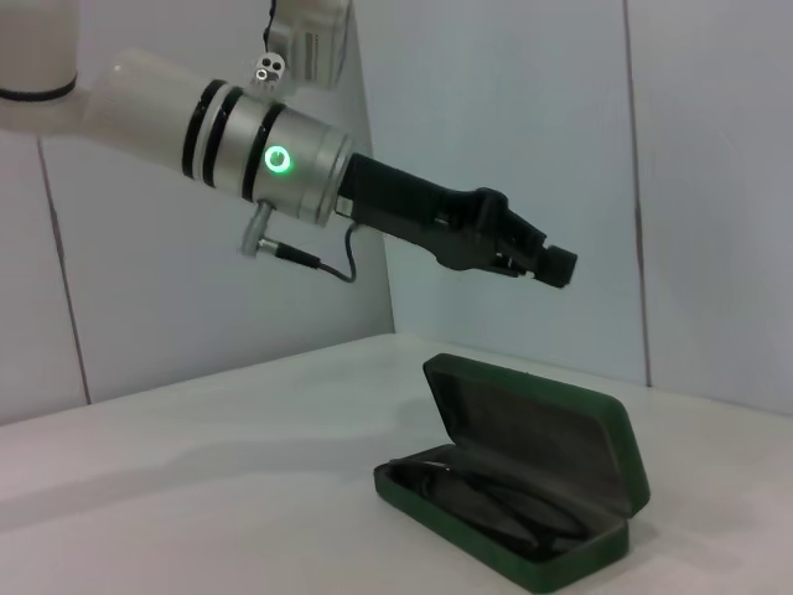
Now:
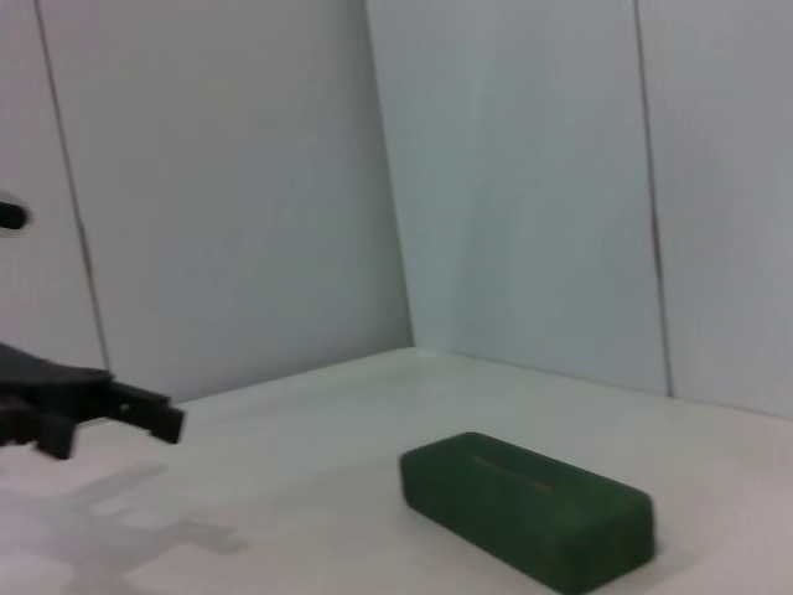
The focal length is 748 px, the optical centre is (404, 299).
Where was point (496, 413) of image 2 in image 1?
hidden
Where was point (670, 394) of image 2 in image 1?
[649, 384]
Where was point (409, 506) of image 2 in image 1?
[382, 499]
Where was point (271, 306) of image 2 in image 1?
[250, 293]
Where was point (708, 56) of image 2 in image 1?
[692, 42]
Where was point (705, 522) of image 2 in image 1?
[681, 517]
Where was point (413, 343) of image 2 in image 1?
[393, 330]
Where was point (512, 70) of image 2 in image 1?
[495, 54]
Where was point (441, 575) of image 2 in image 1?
[413, 571]
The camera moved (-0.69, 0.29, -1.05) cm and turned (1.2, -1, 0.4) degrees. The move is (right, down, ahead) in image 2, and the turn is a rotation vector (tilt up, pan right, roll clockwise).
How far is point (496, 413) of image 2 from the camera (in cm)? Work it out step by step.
In image 1: hidden, so can't triangulate
Depth ≈ 64.8 cm
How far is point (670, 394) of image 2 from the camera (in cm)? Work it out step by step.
In image 1: (649, 384)
Lens distortion: small
Corrected for the turn = (649, 384) rotated by (-1.2, 1, -0.4) degrees = (665, 399)
Disparity in x = 665 − 670 = -5 px, too small to triangulate
Depth ≈ 63.9 cm
